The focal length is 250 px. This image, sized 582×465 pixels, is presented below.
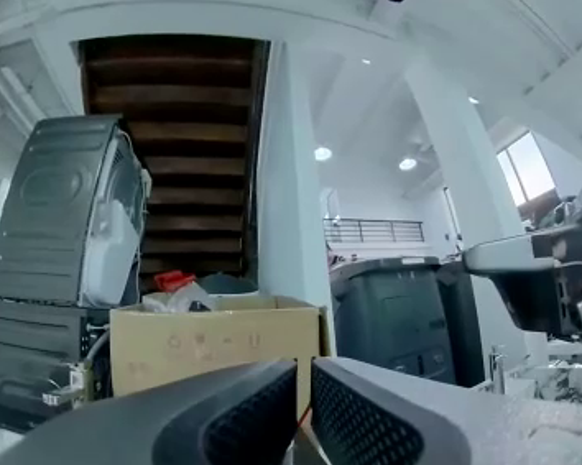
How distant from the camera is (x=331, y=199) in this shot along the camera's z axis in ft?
17.534

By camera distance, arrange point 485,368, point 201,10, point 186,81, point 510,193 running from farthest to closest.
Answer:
point 186,81 → point 201,10 → point 510,193 → point 485,368

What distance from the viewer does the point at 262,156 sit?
1.815 m

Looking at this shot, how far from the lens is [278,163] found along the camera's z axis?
1347 mm

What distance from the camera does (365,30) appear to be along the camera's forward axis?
1.257 meters

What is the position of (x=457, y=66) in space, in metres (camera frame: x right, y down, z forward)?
(1.258, -1.290, 1.456)

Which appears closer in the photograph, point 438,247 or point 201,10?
point 201,10

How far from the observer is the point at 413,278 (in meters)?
1.088

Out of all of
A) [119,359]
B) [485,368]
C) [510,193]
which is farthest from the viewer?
[510,193]

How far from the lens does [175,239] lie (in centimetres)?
243.8

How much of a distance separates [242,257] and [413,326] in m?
1.946

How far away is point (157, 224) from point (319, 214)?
1.869m

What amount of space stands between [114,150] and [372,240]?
5075mm

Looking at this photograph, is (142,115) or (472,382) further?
(142,115)

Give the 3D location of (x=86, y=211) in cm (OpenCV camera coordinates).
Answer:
(-81.3, -8.4, 84.3)

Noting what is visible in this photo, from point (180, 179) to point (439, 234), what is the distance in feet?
19.192

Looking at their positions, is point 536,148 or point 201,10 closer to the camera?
point 201,10

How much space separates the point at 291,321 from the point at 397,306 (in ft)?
2.137

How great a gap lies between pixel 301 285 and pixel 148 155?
5.953 ft

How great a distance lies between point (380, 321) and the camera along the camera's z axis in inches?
39.36

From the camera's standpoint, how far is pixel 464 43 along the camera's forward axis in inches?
56.46

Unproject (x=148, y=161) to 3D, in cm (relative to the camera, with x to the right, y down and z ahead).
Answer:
(-118.3, -58.3, 189.3)

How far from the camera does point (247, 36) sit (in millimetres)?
1304
